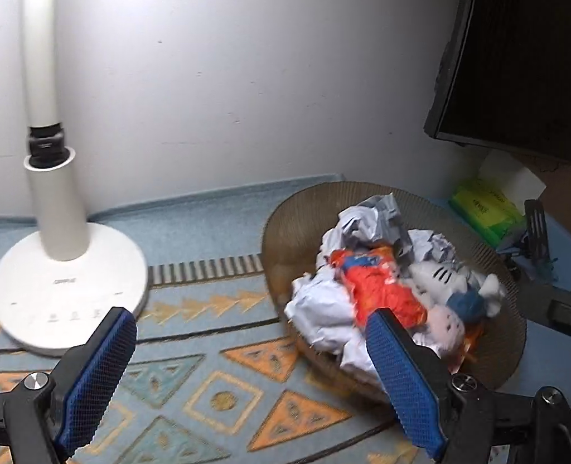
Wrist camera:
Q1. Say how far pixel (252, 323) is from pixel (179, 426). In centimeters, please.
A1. 11.5 cm

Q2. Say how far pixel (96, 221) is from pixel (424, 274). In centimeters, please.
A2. 33.8 cm

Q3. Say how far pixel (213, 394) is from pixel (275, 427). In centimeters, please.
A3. 5.3 cm

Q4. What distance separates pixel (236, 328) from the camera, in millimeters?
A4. 287 mm

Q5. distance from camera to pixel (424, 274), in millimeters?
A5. 274 mm

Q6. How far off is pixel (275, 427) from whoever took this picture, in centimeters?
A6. 22.3 cm

